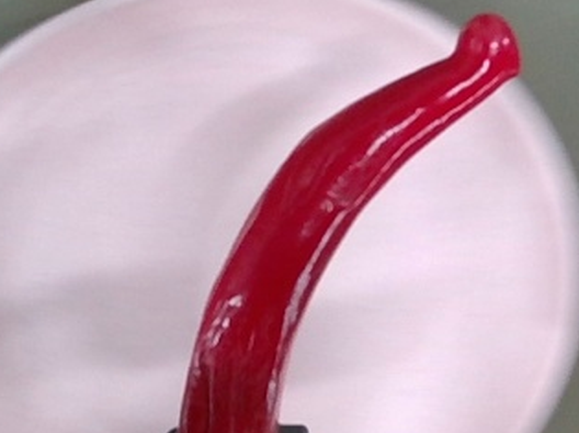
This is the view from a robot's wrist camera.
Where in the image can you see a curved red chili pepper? (306,246)
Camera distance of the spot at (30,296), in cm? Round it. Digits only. 20
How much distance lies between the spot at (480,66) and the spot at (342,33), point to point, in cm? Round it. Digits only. 6
